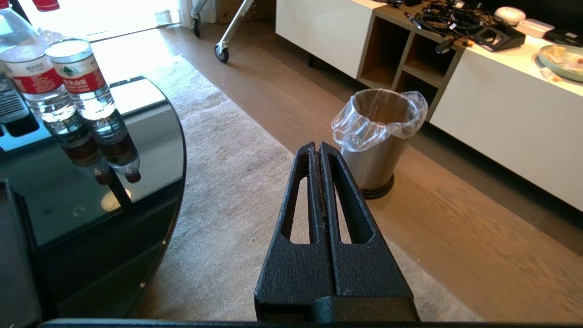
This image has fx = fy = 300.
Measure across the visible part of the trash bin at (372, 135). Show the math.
Physical span ≈ 22.6 cm
Edges: (335, 117), (402, 150)
Apparent span = √((402 − 335)² + (150 − 117)²) = 75 px
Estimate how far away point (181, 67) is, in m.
1.56
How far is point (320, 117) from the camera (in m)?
1.34
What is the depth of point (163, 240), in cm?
39.7
